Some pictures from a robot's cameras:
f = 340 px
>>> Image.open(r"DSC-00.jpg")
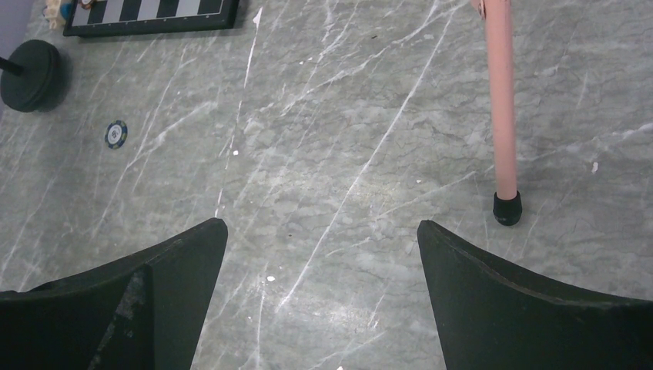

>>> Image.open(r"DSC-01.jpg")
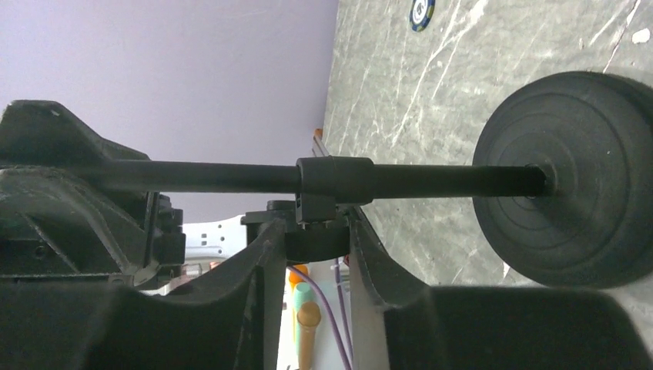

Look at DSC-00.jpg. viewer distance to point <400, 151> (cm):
30.4
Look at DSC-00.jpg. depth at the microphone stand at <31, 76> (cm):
50.1
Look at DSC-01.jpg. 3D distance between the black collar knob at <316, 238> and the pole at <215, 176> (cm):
4.9
